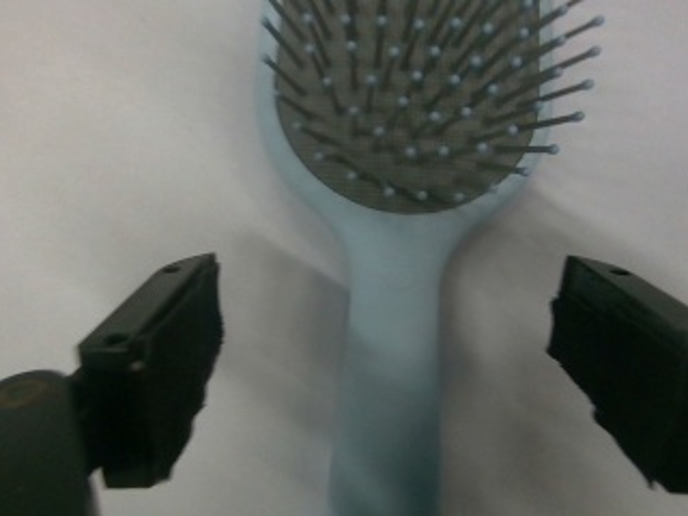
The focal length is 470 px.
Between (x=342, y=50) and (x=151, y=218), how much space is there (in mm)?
66

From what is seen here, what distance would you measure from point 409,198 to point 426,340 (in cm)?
2.8

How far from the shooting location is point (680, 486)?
68 millimetres

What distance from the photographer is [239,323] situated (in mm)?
121

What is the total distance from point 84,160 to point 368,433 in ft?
0.326

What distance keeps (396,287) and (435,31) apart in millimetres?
49

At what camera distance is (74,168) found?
121 mm

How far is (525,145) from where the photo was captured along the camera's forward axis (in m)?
0.092

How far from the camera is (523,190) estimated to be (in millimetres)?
126

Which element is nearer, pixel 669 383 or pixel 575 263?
pixel 669 383

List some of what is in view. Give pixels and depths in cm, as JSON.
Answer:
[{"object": "light-blue hairbrush", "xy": [400, 194], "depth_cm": 9.1}]

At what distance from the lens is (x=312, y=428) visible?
0.393 feet

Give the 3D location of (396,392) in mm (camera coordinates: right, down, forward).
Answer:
(10, 25, 88)

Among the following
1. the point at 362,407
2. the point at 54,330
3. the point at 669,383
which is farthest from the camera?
the point at 54,330

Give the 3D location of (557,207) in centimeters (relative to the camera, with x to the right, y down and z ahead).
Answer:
(5.8, -1.4, 12.7)

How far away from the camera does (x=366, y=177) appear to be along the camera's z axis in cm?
9.1

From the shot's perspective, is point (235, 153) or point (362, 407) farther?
point (235, 153)

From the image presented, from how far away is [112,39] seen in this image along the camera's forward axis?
0.124m
